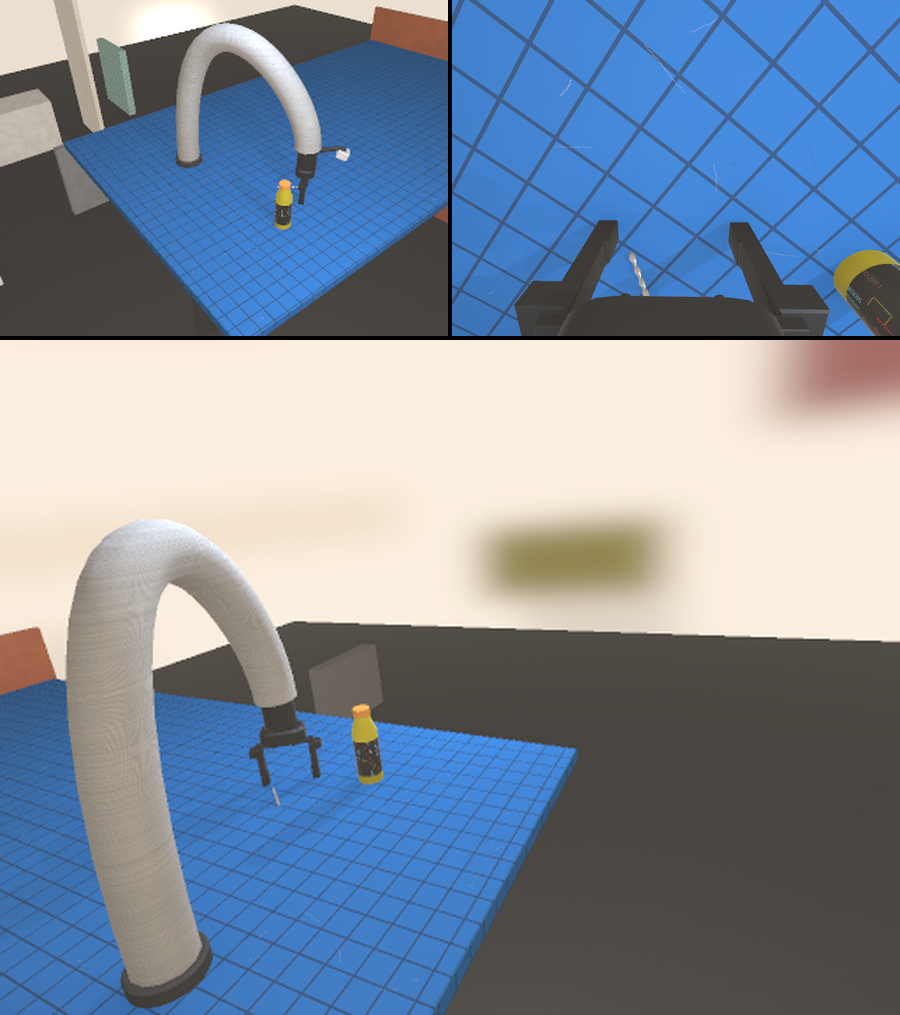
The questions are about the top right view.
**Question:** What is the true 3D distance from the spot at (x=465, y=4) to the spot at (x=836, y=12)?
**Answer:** 20.4 centimeters

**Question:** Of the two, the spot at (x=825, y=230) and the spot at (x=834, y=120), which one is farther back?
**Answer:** The spot at (x=825, y=230)

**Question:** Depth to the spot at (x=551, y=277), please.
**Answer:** 18.5 centimeters

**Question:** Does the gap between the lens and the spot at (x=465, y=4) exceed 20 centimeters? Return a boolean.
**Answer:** False

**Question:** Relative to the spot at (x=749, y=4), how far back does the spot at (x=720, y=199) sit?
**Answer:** 3.5 centimeters

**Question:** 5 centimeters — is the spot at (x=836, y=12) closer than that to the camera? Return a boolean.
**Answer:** False

